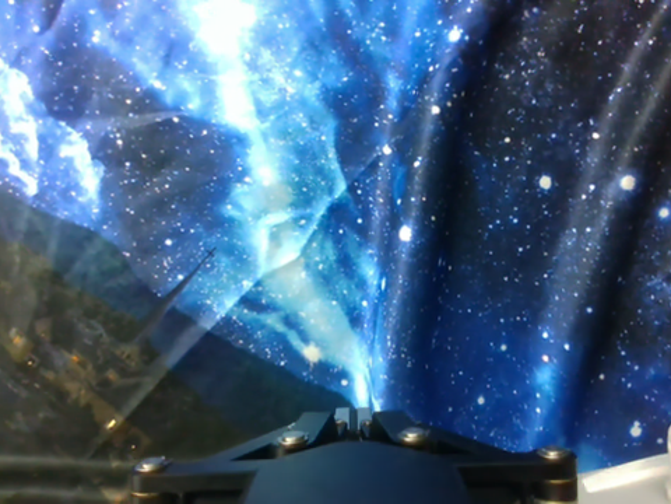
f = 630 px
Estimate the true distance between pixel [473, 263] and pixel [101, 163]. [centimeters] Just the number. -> 24.4
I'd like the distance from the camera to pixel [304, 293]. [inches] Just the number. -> 16.3
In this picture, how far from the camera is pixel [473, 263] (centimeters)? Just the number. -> 40.5
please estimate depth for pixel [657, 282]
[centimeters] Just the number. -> 39.5
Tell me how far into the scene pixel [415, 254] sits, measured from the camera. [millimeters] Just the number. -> 375
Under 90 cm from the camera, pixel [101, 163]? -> Yes.
